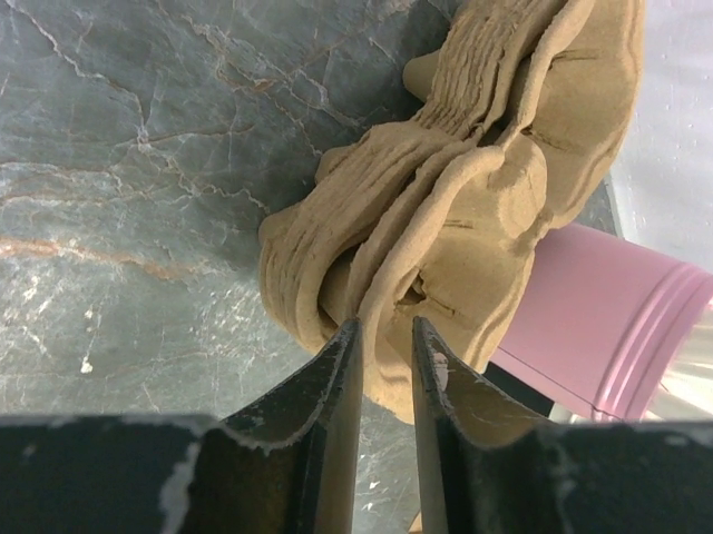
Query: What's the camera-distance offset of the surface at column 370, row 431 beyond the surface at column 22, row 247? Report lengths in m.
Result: 0.187 m
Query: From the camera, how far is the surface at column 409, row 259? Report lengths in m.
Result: 0.153 m
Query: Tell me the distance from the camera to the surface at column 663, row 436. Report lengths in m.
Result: 0.031 m
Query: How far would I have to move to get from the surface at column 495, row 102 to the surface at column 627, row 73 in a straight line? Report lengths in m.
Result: 0.066 m
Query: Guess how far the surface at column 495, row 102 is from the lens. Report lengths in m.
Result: 0.192 m
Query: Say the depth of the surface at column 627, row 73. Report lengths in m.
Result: 0.201 m
